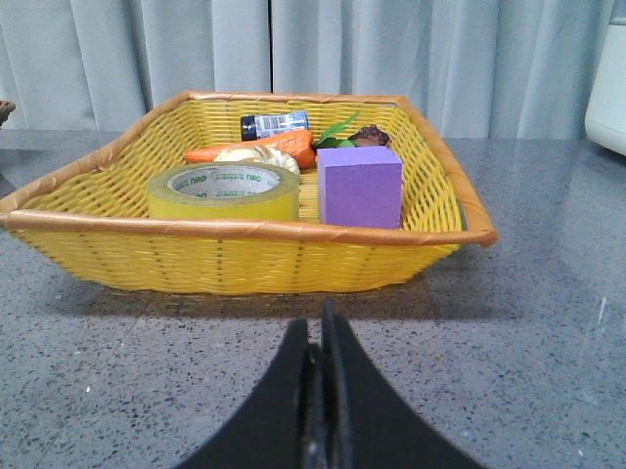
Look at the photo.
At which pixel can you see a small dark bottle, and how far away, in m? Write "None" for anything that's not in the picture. [274, 123], 0.564 metres
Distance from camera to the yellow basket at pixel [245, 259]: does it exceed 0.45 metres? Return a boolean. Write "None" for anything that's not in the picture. false
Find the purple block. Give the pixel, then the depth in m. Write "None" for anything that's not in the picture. [360, 187], 0.364 metres
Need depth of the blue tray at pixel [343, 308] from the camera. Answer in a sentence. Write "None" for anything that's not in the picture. None
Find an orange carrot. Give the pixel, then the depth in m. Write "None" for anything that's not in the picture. [296, 145], 0.523 metres
